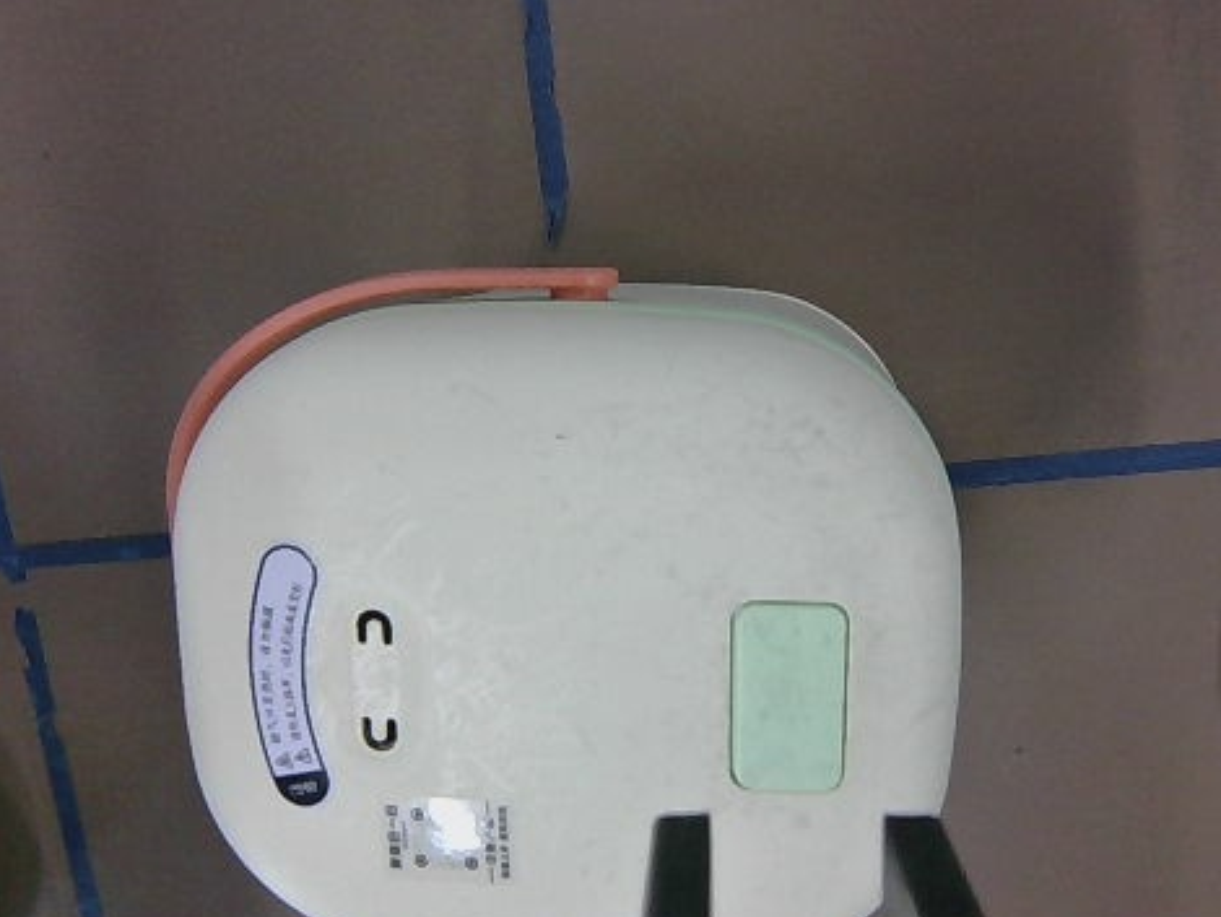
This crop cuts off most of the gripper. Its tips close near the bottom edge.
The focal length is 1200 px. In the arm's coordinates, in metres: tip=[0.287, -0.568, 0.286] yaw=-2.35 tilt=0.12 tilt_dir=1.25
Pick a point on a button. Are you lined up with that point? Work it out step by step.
Button: pixel (791, 648)
Going straight down, the gripper lands at: (816, 653)
Error right in the picture ≈ -0.005 m
Error up in the picture ≈ 0.001 m
Picture right, in the arm's axes = (cos(yaw), sin(yaw)) = (cos(-2.35), sin(-2.35)) = (-0.703, -0.711)
Picture up, in the arm's axes = (-sin(yaw), cos(yaw)) = (0.711, -0.703)
Move = error right · picture right + error up · picture up = -0.005 · (-0.703, -0.711) + 0.001 · (0.711, -0.703) = (0.004, 0.003) m
Goal = tip + move = (0.287, -0.568) + (0.004, 0.003) = (0.291, -0.565) m
Length of the move = √(0.004² + 0.003²) = 0.005 m
Lined up (within 0.02 m)? 0.005 < 0.02, so yes
